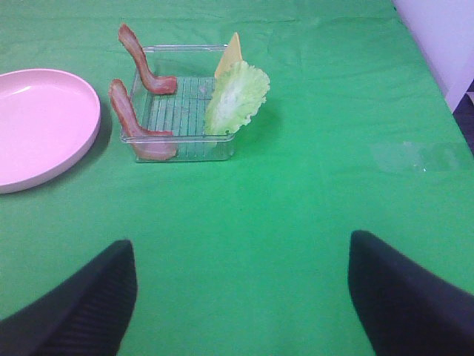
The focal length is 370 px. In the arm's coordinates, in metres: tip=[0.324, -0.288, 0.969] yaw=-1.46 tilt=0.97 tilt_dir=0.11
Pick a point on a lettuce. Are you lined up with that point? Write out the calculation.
Lettuce: pixel (241, 89)
Going straight down, the gripper lands: below the picture
Error right in the picture ≈ 0.014 m
Error up in the picture ≈ 0.287 m
Picture right, in the arm's axes = (cos(yaw), sin(yaw)) = (cos(-1.46), sin(-1.46)) = (0.111, -0.994)
Picture up, in the arm's axes = (-sin(yaw), cos(yaw)) = (0.994, 0.111)
Move = error right · picture right + error up · picture up = 0.014 · (0.111, -0.994) + 0.287 · (0.994, 0.111) = (0.287, 0.018) m
Goal = tip + move = (0.324, -0.288) + (0.287, 0.018) = (0.611, -0.270) m
Distance to move = √(0.287² + 0.018²) = 0.288 m
Lined up (within 0.02 m)? 0.288 ≥ 0.02, so no
